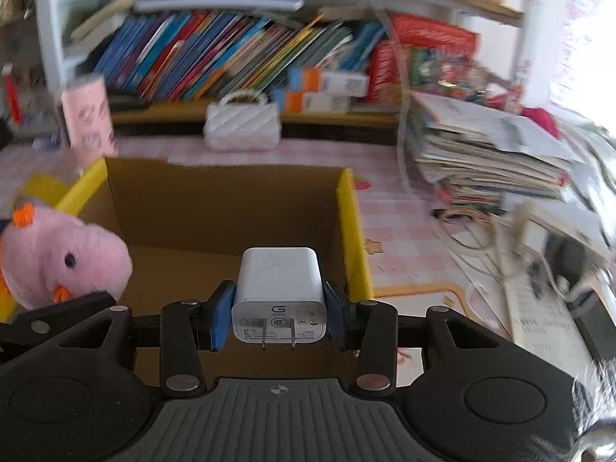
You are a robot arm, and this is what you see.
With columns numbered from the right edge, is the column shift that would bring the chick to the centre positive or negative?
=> Negative.
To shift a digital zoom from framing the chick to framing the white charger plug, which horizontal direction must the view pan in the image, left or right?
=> Right.
